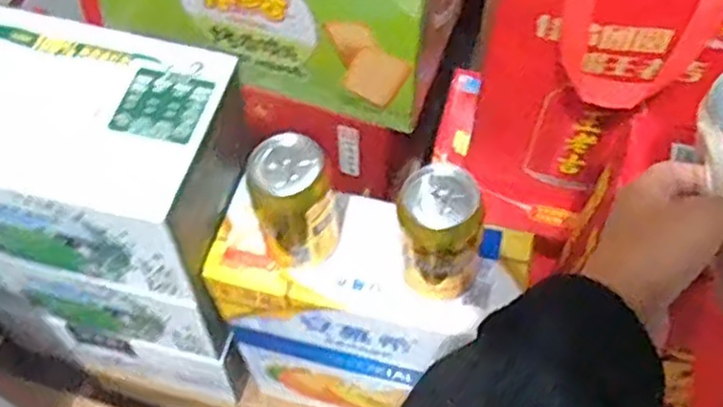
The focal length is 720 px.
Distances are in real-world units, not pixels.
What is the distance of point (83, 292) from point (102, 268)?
0.259 feet

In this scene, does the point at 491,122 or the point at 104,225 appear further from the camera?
the point at 491,122

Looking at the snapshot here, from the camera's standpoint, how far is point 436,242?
20.14 inches

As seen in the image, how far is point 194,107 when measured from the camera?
563mm

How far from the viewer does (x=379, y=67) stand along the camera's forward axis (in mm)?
870

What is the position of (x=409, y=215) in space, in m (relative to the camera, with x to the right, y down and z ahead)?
(0.034, 0.009, 0.517)

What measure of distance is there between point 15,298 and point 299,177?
15.77 inches

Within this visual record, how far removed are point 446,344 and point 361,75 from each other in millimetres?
404

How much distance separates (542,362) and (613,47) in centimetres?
56.5

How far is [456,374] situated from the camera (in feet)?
1.007

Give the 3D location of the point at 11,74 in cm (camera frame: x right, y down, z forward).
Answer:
(-27.6, -10.2, 57.2)

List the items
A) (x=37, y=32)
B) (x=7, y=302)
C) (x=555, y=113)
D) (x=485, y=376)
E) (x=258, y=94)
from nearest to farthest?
1. (x=485, y=376)
2. (x=37, y=32)
3. (x=7, y=302)
4. (x=555, y=113)
5. (x=258, y=94)

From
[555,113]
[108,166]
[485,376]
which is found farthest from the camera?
[555,113]

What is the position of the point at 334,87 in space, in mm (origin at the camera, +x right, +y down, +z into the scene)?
(-35, -148, 925)

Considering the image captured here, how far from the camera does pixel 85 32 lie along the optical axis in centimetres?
59.8

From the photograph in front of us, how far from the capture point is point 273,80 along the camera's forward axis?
0.950 meters

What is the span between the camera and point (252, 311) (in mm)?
660

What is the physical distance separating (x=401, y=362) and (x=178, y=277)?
213 millimetres

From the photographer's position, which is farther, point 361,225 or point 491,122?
point 491,122

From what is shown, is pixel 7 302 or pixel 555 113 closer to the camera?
pixel 7 302

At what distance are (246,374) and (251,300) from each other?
221 mm

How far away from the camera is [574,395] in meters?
0.294

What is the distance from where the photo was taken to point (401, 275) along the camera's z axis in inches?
23.67
